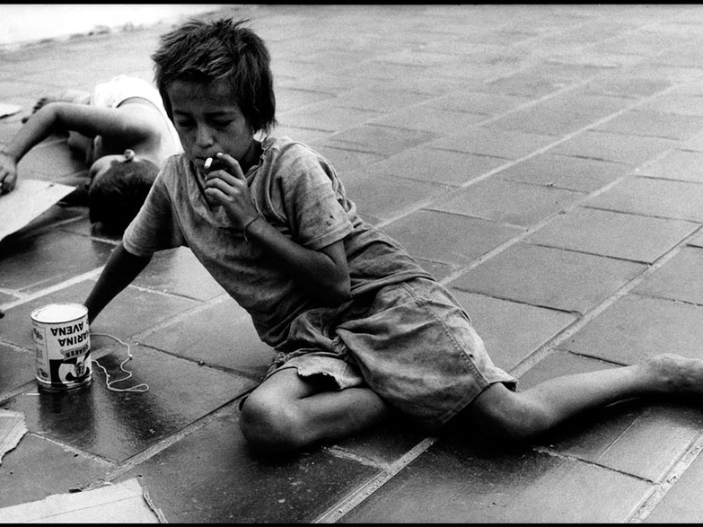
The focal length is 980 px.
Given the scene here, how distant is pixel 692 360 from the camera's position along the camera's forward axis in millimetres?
2381

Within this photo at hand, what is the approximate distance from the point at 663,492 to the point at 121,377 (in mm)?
1376

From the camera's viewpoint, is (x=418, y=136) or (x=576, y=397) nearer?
(x=576, y=397)

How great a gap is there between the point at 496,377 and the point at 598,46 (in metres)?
5.66

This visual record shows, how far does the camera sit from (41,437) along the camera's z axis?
89.6 inches

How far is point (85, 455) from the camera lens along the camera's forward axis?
7.21ft

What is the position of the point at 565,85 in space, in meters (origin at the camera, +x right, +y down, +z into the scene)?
(1.30, -1.09, 5.99)

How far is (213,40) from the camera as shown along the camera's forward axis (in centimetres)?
223

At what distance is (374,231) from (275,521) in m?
0.80

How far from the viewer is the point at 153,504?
6.52 ft

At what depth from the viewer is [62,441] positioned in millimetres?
2262

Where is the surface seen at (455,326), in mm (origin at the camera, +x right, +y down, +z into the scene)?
(242, 146, 2282)

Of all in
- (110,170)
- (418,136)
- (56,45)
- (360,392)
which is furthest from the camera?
(56,45)

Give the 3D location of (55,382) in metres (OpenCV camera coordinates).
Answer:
(-0.75, 0.30, 2.48)

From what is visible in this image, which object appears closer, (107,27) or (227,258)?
(227,258)

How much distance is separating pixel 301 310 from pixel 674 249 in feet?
5.28

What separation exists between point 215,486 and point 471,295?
49.4 inches

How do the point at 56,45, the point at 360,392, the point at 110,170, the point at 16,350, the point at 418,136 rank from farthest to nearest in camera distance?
the point at 56,45 → the point at 418,136 → the point at 110,170 → the point at 16,350 → the point at 360,392

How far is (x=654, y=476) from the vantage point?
208 centimetres

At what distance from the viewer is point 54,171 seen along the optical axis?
447 cm

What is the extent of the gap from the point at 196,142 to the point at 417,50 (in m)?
5.27

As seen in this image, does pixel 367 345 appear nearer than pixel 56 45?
Yes

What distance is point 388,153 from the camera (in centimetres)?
463
